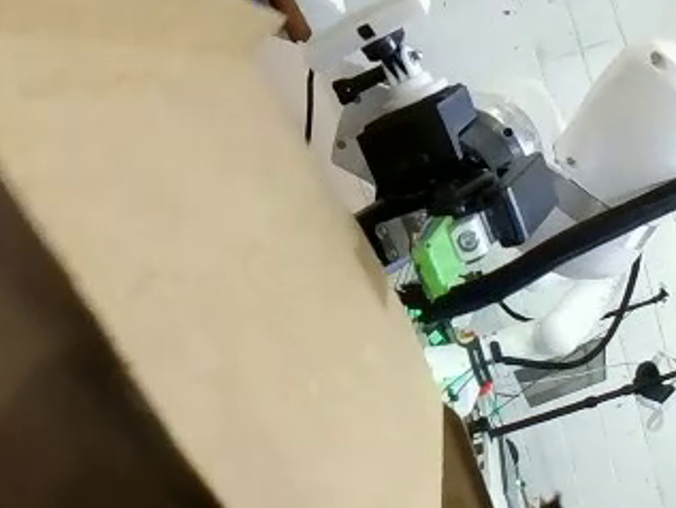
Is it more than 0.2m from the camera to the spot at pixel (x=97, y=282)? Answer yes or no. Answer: No.
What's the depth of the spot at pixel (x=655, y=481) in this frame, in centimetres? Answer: The camera is 342.5cm from the spot at pixel (x=655, y=481).
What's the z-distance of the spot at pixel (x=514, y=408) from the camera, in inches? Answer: Roughly 101.5in from the viewpoint.
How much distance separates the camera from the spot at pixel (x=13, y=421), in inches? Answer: It's about 7.6in away.
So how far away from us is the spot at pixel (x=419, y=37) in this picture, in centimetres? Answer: 310.1cm.
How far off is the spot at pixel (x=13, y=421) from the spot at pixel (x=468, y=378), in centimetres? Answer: Roughly 168.3cm.
